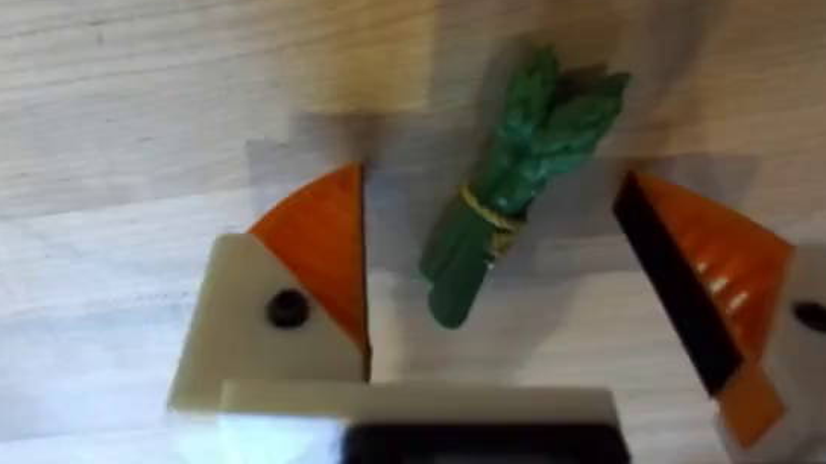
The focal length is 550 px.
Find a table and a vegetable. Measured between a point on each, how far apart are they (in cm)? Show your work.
Table: pixel (104, 100), depth ≈ 17.3 cm
Vegetable: pixel (513, 184), depth ≈ 16.9 cm
Gap in the image plane ≈ 13.0 cm
Depth gap = 17.3 − 16.9 = 0.4 cm
Total distance = √(gap in the image plane² + depth gap²) = √(13.0² + 0.4²) = 13.0 cm
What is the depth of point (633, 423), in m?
0.26
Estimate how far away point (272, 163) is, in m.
0.18
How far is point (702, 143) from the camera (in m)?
0.18
